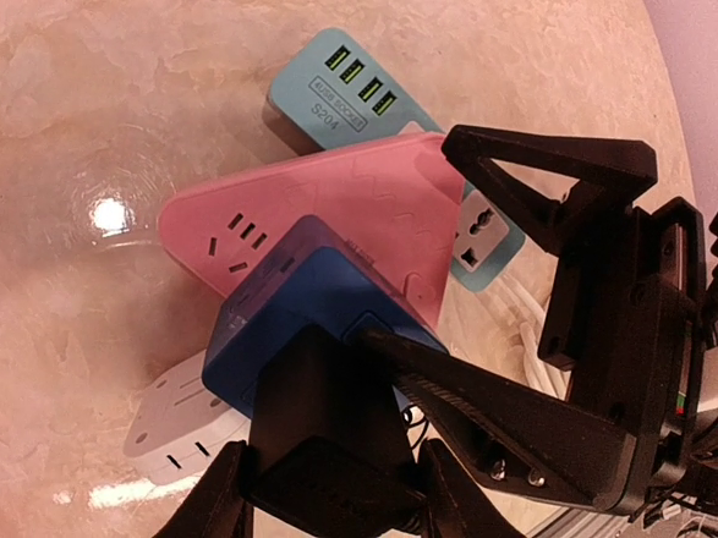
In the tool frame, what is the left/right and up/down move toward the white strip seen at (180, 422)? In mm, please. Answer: Aligning the claw with the white strip seen at (180, 422) in the gripper's frame takes 55 millimeters left and 34 millimeters down.
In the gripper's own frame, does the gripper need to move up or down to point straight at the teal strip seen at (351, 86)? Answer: In the gripper frame, the vertical direction toward the teal strip seen at (351, 86) is up.
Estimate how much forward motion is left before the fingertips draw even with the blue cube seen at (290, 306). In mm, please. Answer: In the pointing direction, the distance still to close between the jaws and the blue cube seen at (290, 306) is 39 millimeters.
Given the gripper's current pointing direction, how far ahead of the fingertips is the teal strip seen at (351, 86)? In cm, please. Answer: Along where the gripper points, the separation between its tips and the teal strip seen at (351, 86) is 14.8 centimeters.
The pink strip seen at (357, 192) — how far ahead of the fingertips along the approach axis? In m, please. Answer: In the gripper's forward direction, the gap from the tips to the pink strip seen at (357, 192) measures 0.103 meters.
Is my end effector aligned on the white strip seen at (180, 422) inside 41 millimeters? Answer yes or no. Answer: No
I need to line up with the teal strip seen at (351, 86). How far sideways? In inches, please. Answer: The horizontal offset in the image from the tool tip to the teal strip seen at (351, 86) is 0.4 inches right.
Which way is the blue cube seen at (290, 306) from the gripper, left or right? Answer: The side of the gripper that the blue cube seen at (290, 306) is on is the left.
